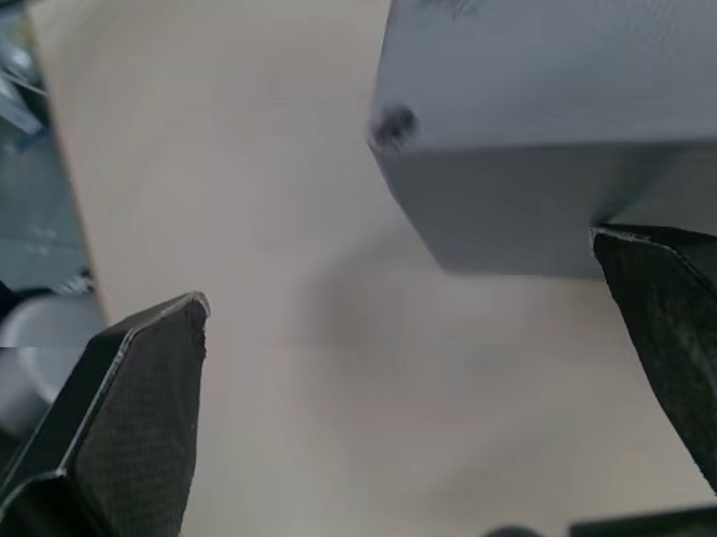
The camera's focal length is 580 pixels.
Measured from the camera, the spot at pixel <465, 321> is 132 mm away.
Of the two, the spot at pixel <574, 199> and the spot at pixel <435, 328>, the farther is the spot at pixel <435, 328>.
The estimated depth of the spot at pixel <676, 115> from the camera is 74 mm.
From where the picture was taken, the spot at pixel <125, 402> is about 71 mm away.
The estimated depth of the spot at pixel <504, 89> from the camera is 83 mm.
